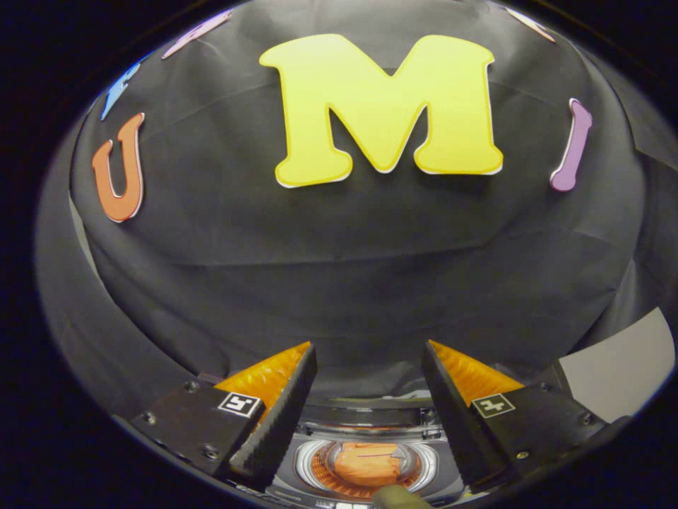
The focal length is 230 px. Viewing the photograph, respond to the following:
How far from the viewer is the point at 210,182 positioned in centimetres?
33.1

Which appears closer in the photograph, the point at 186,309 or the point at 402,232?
the point at 402,232

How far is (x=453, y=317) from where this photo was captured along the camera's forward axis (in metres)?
0.556

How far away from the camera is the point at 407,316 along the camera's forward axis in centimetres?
54.6

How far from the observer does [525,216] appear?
0.355 metres

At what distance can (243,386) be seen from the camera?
0.088 m

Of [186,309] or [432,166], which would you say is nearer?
[432,166]

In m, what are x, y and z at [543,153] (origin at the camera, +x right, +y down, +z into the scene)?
(0.372, -0.228, 0.250)

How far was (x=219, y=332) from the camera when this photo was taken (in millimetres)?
653

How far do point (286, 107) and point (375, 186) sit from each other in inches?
7.68

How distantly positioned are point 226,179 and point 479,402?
0.422 meters

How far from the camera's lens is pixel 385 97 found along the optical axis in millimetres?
227

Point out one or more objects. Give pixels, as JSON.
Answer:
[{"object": "pale grey panel", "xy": [622, 367]}, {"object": "washing machine", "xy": [311, 484]}]

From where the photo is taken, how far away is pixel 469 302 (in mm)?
516

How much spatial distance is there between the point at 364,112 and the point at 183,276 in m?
0.577

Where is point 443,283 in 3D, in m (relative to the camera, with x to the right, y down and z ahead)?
(0.232, 0.076, 0.469)

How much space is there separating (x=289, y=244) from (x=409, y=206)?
0.728 feet

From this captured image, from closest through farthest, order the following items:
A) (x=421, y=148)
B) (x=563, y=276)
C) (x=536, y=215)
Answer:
(x=421, y=148), (x=536, y=215), (x=563, y=276)
